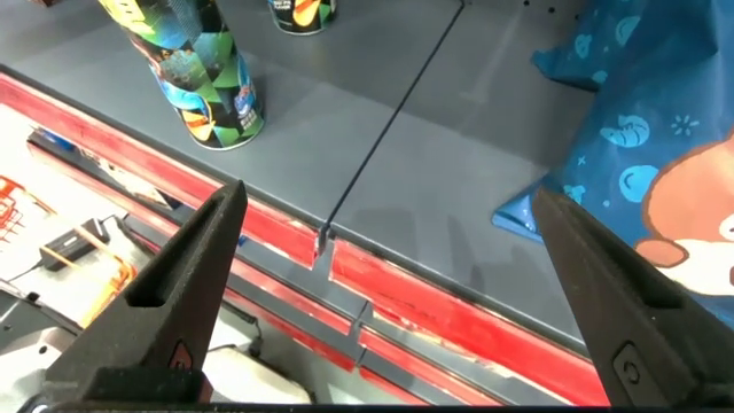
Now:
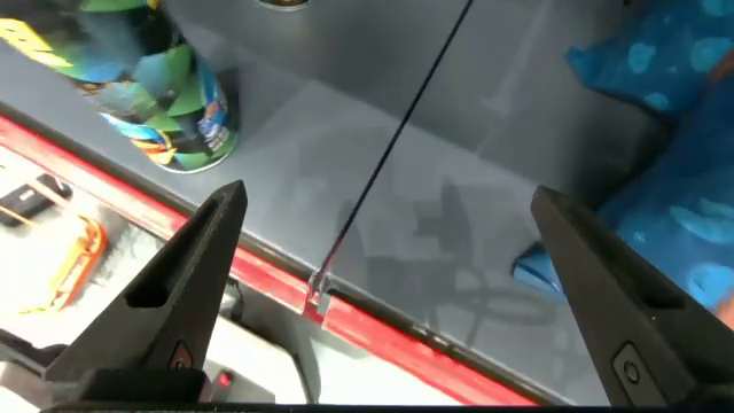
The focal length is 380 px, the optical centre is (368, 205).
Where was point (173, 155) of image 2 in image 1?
[212, 128]
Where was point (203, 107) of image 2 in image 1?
[239, 86]
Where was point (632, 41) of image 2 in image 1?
[576, 34]
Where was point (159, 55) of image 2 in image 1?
[212, 34]
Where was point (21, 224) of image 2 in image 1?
[63, 267]
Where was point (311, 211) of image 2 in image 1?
[320, 176]
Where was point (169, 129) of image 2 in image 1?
[212, 99]
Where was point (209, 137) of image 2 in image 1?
[241, 114]
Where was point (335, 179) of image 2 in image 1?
[340, 152]
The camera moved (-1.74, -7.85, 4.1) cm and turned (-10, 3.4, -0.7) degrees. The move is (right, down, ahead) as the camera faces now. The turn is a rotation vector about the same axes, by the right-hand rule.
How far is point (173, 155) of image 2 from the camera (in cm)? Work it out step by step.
Same point in image 1: (212, 128)
Lens distortion: small
With the camera's turn undone = (212, 128) rotated by (10, -3.4, 0.7) degrees = (177, 50)
Shift in y = 50 - 155 = -105 px
Pixels from centre = 50 - 205 = -155 px
Depth = (focal length × move down - pixels from centre × move ahead) / shift = (380 × (-7.85) - (-155) × 4.1) / (-105) = (-2983 - (-635.5)) / (-105) = -2347.5 / (-105) = 22.4 cm
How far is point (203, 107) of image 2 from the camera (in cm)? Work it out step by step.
Same point in image 1: (239, 86)
Lens distortion: small
With the camera's turn undone = (239, 86) rotated by (10, -3.4, 0.7) degrees = (204, 2)
Shift in y = 2 - 107 = -105 px
Pixels from centre = 2 - 205 = -203 px
Depth = (focal length × move down - pixels from centre × move ahead) / shift = (380 × (-7.85) - (-203) × 4.1) / (-105) = (-2983 - (-832.3)) / (-105) = -2150.7 / (-105) = 20.5 cm
